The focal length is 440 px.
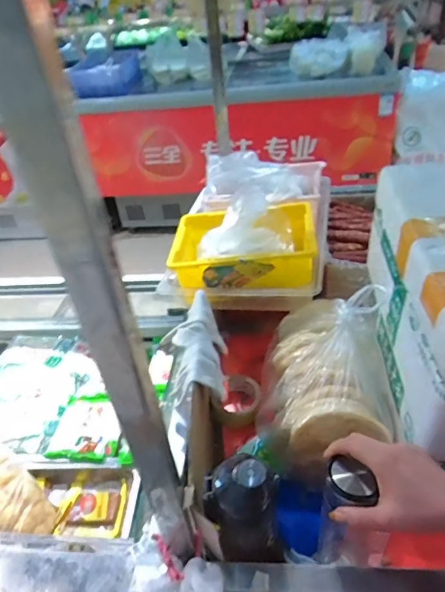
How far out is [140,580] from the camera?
50.6cm

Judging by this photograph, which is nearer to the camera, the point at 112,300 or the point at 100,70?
the point at 112,300

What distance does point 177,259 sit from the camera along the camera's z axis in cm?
87.9

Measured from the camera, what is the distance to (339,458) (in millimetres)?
509

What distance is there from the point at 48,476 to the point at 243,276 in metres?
0.622

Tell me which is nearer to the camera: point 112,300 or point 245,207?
point 112,300

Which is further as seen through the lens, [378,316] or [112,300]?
[378,316]

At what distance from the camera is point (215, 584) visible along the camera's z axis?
0.483m

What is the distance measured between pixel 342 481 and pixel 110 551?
0.349 metres

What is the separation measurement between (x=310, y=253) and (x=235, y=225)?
151 millimetres

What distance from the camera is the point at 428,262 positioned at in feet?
1.831

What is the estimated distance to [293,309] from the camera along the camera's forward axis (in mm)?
855

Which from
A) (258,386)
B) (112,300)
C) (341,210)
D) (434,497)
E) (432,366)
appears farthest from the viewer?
(341,210)

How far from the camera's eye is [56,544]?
0.639m

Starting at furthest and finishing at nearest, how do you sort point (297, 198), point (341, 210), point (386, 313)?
point (341, 210)
point (297, 198)
point (386, 313)

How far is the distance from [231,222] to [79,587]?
62.7 cm

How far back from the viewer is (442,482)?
18.07 inches

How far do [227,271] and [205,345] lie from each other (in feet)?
0.791

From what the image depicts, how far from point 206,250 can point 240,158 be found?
1.170 feet

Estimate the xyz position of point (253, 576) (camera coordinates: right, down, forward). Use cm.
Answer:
(3.5, 32.4, 51.0)

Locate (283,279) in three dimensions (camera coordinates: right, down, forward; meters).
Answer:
(0.118, -0.032, 0.862)

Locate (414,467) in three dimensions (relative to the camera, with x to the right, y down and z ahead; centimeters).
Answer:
(20.2, 18.1, 46.6)

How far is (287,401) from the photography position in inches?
27.62
